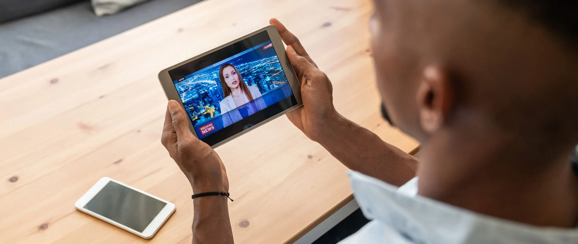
the white smartphone - width ... 6.4 cm
the tablet real-world length ... 19.0 cm
width of the tablet ... 13.5 cm
the black braided bracelet range from camera ... 83.0 cm
Euclidean distance the white smartphone at 126,207 to the tablet at 234,86 ... 24.2 cm
